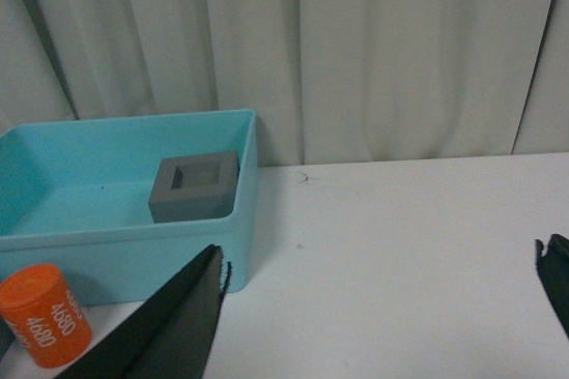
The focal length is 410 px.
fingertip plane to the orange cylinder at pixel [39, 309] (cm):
14
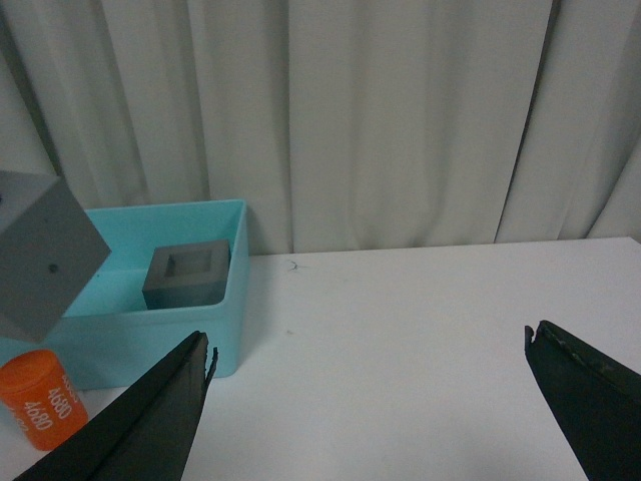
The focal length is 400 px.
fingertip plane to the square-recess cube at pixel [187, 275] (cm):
29
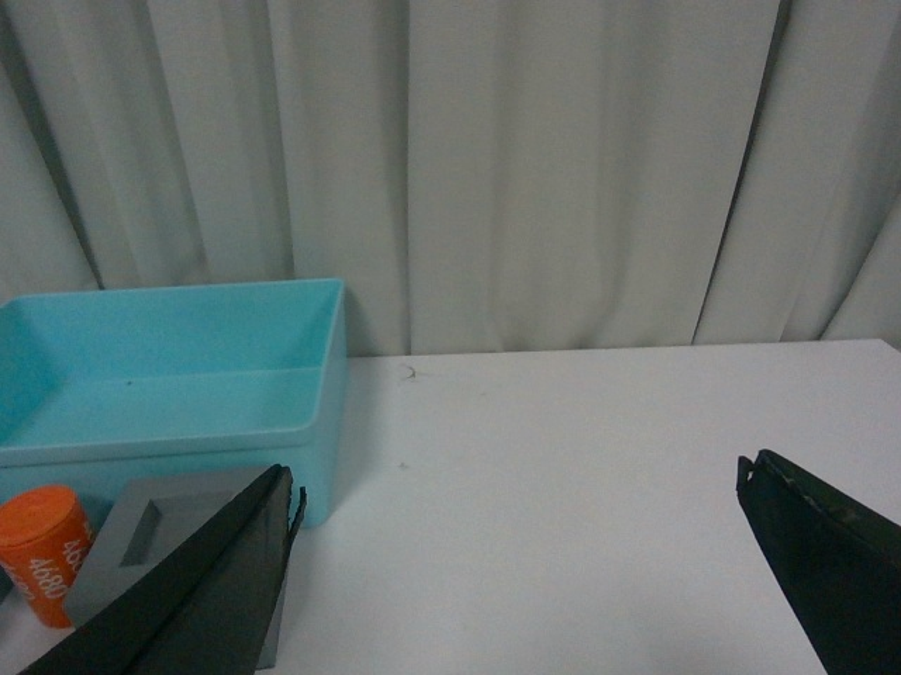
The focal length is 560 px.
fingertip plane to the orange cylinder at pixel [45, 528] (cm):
15
